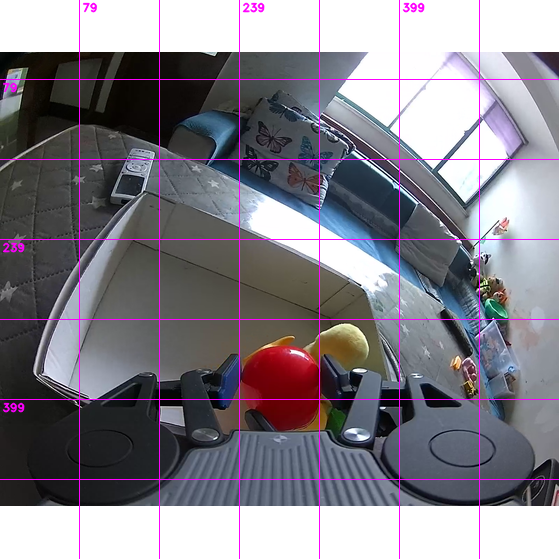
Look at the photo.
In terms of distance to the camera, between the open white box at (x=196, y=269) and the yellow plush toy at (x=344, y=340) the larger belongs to the open white box.
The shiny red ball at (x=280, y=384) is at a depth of 5 inches.
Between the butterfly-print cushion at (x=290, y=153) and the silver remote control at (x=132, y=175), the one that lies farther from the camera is the butterfly-print cushion.
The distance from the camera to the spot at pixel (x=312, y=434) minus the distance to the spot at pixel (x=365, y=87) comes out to -63 inches.
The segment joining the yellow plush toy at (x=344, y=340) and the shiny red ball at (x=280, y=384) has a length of 4 inches.
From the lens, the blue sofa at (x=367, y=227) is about 67 inches away.
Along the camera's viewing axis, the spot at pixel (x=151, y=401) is 3 inches out.
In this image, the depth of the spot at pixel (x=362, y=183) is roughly 63 inches.
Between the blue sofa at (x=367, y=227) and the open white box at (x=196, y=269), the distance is 66 inches.
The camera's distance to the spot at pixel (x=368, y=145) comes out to 70 inches.
